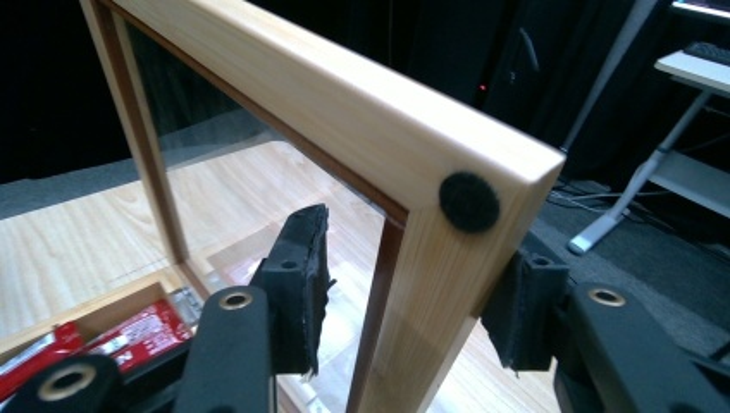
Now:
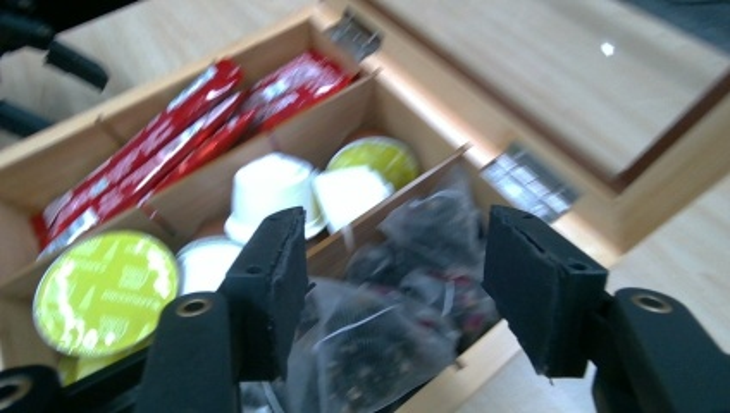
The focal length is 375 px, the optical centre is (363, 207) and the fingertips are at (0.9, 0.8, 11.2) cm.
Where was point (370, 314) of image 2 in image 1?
out of view
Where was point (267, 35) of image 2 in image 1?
[113, 299]
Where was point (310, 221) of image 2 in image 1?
out of view
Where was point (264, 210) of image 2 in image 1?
out of view
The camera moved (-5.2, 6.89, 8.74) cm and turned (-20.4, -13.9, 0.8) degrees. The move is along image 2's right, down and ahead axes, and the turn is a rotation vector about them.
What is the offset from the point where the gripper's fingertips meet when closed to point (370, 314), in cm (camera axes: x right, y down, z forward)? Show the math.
Match in image 1: out of view, so can't triangulate
Depth ≈ 15.0 cm
Right of the camera = (x - centre x) · depth / focal length = (370 - 363) · 15.0 / 375 = 0.3 cm
Down from the camera = (y - centre y) · depth / focal length = (314 - 207) · 15.0 / 375 = 4.3 cm
From the fingertips = (right, down, depth) - fingertips = (0.3, 4.3, 15.0) - (0.9, 0.8, 11.2) = (-0.6, 3.5, 3.8) cm
Between the fingers? no
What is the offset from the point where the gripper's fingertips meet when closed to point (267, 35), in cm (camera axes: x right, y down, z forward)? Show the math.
Match in image 1: (113, 299)
Lens distortion: small
Without the rotation = (113, 299) rotated by (20.4, 13.9, -0.8) degrees = (232, 163)
Shift in y = 163 - 35 = 128 px
Pixels from centre = 163 - 207 = -44 px
Depth = (focal length · move down - pixels from centre · move ahead) / shift = (375 · 6.89 - (-44) · 8.74) / 128 = (2583.75 - (-384.56)) / 128 = 2968.31 / 128 = 23.2 cm
Right of the camera = (x - centre x) · depth / focal length = (267 - 363) · 23.2 / 375 = -5.9 cm
Down from the camera = (y - centre y) · depth / focal length = (35 - 207) · 23.2 / 375 = -10.6 cm
From the fingertips = (right, down, depth) - fingertips = (-5.9, -10.6, 23.2) - (0.9, 0.8, 11.2) = (-6.8, -11.4, 12.0) cm
Between the fingers? no
